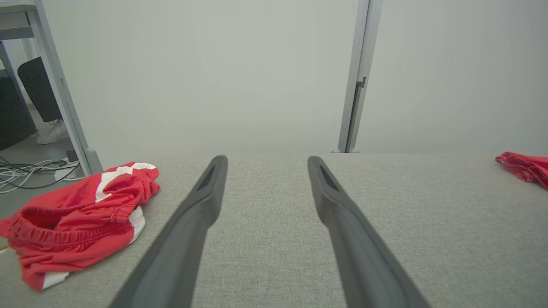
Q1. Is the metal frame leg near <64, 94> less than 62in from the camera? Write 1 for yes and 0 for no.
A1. 1

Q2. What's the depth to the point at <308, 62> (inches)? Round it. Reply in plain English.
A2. Along the camera's viewing axis, the point at <308, 62> is 26in out.

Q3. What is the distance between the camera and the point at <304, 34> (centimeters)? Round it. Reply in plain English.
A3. Relative to the camera, the point at <304, 34> sits at a depth of 63cm.

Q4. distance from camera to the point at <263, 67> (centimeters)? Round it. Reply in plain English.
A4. Looking through the camera, the point at <263, 67> is about 68cm away.

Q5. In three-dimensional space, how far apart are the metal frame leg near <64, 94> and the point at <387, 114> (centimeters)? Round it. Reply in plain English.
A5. From the metal frame leg near <64, 94> to the point at <387, 114> it is 119cm.

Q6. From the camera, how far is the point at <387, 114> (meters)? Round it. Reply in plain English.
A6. From the lens, the point at <387, 114> is about 0.74m away.

